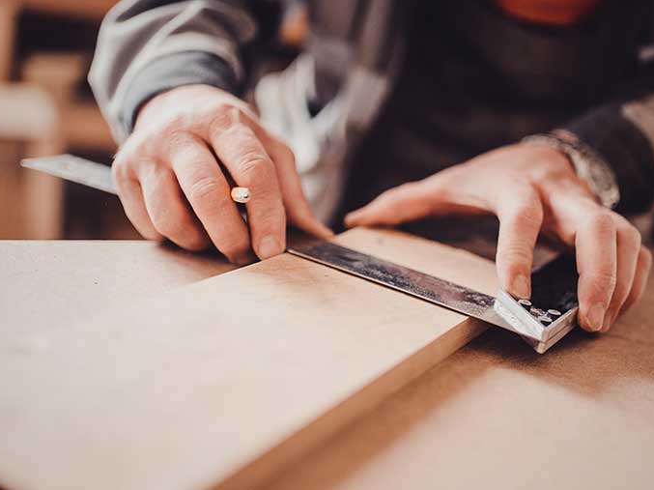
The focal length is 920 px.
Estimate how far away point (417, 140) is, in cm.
77.6
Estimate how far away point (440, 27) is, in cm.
76.3
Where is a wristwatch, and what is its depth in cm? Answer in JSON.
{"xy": [582, 163], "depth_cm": 56.9}
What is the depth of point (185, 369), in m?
0.348
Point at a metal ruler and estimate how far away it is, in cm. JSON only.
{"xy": [400, 278], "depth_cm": 45.4}
